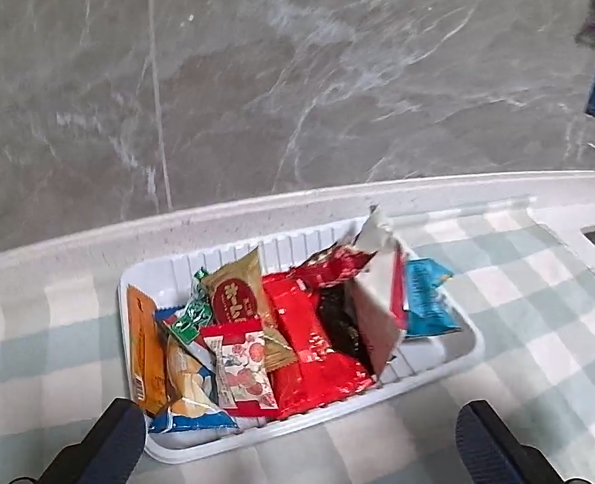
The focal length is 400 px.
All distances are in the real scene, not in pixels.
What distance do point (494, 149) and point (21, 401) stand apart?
59.4 cm

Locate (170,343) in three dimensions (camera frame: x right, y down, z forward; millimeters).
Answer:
(-94, 73, 282)

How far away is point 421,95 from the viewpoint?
39.6 centimetres

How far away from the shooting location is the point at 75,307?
0.344 meters

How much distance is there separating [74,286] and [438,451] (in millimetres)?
354

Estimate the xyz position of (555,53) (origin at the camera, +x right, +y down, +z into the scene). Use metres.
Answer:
(0.335, -0.262, 0.414)

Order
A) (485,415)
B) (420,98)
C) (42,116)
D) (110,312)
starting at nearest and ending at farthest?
(485,415) → (42,116) → (110,312) → (420,98)

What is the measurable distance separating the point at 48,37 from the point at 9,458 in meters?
0.323

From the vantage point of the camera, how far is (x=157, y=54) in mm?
285

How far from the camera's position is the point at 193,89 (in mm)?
314

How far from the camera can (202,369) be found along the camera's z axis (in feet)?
0.880

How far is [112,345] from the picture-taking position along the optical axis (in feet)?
1.043

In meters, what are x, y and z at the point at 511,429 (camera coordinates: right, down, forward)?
(0.175, 0.146, 0.268)

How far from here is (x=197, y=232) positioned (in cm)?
38.2

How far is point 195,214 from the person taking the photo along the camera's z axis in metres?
0.381

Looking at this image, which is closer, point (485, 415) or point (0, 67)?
point (485, 415)

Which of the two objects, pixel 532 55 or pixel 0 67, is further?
pixel 532 55

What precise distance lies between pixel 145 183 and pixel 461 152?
0.363 m

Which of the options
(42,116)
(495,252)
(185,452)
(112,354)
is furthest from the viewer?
(495,252)

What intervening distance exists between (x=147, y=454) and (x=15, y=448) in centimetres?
11.5

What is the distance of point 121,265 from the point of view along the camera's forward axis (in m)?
0.366

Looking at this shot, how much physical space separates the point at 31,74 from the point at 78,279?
7.86 inches

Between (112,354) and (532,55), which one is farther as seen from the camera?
(532,55)
